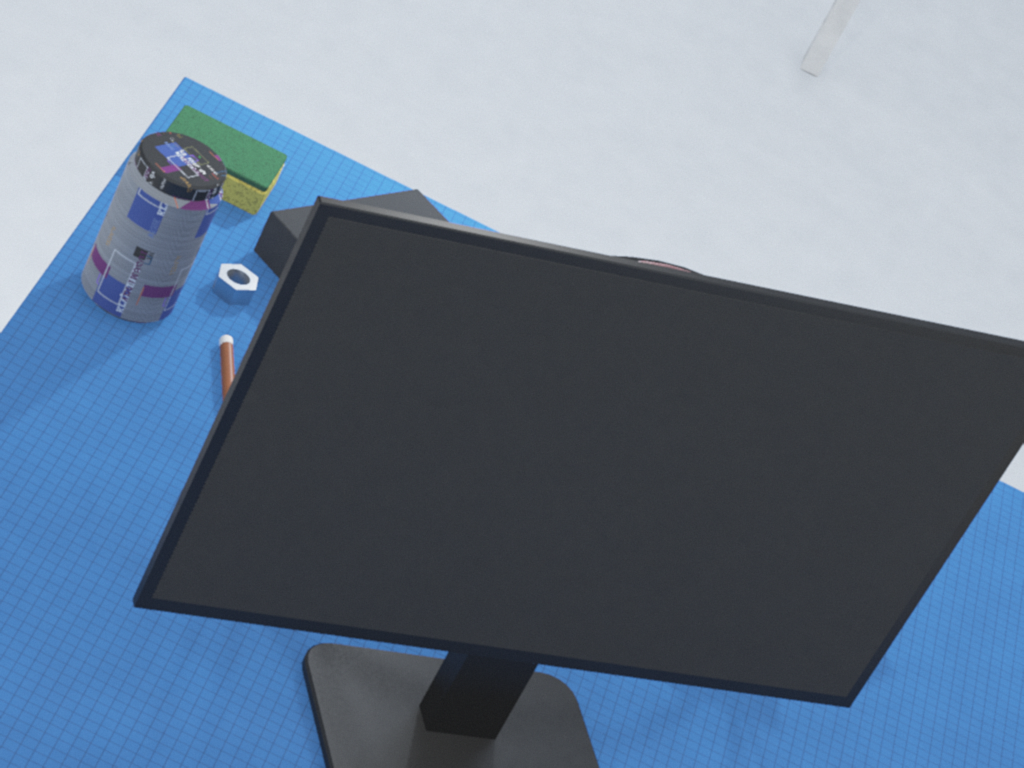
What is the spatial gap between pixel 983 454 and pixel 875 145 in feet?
9.513

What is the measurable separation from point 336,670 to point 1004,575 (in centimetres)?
72.6

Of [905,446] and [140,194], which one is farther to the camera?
[140,194]

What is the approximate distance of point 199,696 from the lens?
2121mm

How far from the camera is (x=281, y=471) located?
1964 mm

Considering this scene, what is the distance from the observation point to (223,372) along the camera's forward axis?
240.8cm

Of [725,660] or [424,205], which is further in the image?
[424,205]

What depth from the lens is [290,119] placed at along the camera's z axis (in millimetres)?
4286

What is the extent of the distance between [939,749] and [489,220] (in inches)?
77.89

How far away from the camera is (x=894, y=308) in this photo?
14.988 feet

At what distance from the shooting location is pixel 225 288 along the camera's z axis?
249.1 centimetres

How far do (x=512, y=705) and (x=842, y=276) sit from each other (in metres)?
2.484

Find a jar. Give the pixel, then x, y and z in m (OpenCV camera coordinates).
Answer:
[154, 227], at (-0.276, -0.121, 2.362)

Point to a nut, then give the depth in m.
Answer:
(235,284), 2.491 m

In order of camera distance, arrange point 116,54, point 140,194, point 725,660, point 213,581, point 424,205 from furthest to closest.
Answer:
1. point 116,54
2. point 424,205
3. point 140,194
4. point 725,660
5. point 213,581

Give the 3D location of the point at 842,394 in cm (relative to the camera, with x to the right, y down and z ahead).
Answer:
(22.0, 0.7, 203.2)

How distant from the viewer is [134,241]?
2.373 m

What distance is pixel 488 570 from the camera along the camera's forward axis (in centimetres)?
206.6

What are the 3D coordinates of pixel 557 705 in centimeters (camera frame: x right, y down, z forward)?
(3.4, 23.7, 225.5)
